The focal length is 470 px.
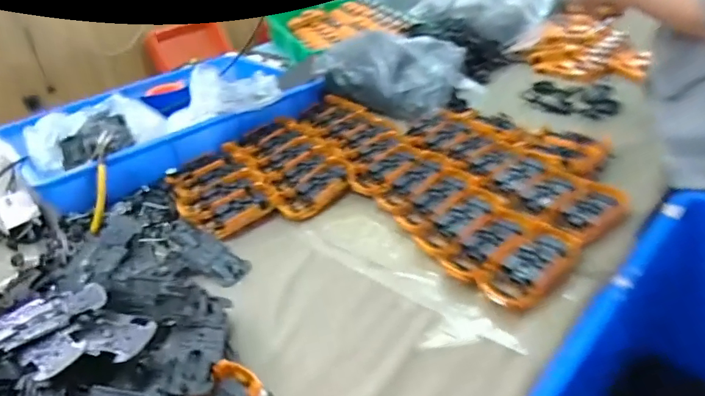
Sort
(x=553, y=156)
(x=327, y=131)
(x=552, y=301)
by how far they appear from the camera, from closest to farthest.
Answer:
(x=552, y=301), (x=553, y=156), (x=327, y=131)

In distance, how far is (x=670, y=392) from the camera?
0.711 m

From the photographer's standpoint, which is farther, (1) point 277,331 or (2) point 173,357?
(1) point 277,331

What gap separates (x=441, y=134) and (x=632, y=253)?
351 millimetres

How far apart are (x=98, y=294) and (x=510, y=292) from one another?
1.412 feet

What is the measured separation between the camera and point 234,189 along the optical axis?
71.6 centimetres

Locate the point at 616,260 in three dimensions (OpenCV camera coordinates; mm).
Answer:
(312, 74, 552)

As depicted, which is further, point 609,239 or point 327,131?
point 327,131

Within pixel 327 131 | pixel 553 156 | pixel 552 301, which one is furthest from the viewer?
pixel 327 131

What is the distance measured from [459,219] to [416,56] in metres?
0.457

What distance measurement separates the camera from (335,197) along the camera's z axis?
27.58 inches

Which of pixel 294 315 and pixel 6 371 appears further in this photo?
pixel 294 315

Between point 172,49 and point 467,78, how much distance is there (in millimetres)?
1923

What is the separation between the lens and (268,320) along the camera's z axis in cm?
53.8

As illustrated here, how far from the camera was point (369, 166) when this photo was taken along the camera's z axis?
0.737m

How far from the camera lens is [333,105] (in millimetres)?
954

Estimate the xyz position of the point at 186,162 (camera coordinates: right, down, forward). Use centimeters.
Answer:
(-28.4, -6.1, 80.3)

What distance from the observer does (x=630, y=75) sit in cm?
101.2

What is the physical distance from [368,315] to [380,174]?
263 millimetres

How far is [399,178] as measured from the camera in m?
0.708

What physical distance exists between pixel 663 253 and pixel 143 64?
242.5cm

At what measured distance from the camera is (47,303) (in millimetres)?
468

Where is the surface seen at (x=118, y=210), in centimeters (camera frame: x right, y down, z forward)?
(-34.7, 1.9, 69.5)
